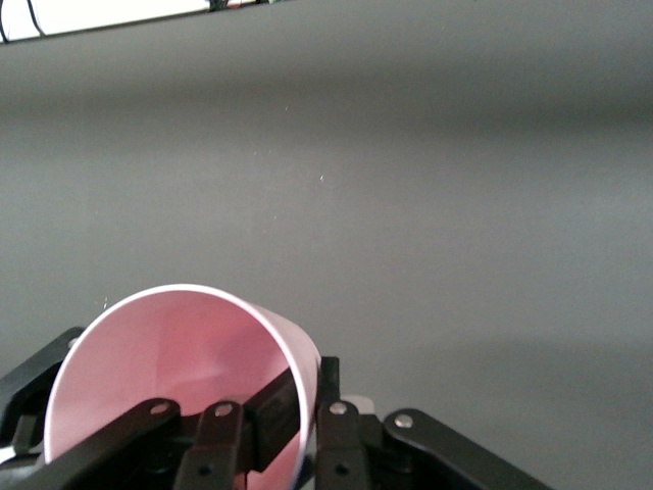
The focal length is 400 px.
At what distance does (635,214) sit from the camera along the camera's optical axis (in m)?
0.443

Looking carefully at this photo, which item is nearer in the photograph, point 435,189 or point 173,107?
point 435,189

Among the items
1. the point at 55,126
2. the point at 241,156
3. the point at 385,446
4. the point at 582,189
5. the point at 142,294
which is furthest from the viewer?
the point at 55,126

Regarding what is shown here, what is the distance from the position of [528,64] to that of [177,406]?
0.521 metres

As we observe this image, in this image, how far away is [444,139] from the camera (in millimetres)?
490

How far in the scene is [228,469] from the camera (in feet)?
0.280

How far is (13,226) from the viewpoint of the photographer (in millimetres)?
654

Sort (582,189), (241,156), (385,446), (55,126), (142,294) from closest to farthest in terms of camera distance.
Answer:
(385,446), (142,294), (582,189), (241,156), (55,126)

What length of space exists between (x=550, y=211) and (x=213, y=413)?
46.7 centimetres

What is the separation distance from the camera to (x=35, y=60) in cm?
63.9

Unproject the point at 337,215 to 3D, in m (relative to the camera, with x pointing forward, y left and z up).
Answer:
(0.524, -0.011, 0.041)

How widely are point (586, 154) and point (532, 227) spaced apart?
10.2 cm

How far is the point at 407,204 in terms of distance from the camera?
0.502m

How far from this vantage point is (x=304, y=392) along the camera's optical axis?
0.409 feet

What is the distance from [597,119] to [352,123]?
287 millimetres

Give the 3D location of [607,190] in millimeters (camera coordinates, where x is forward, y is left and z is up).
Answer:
(449, -320, 65)

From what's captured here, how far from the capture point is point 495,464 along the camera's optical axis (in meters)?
0.092

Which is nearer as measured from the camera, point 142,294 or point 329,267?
point 142,294

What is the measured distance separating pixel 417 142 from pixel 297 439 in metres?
0.429

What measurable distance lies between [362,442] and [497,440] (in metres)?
0.471

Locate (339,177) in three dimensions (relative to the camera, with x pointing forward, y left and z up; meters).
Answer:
(0.523, -0.013, 0.092)

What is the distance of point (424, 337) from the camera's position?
0.500 m

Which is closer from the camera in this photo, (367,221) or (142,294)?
(142,294)
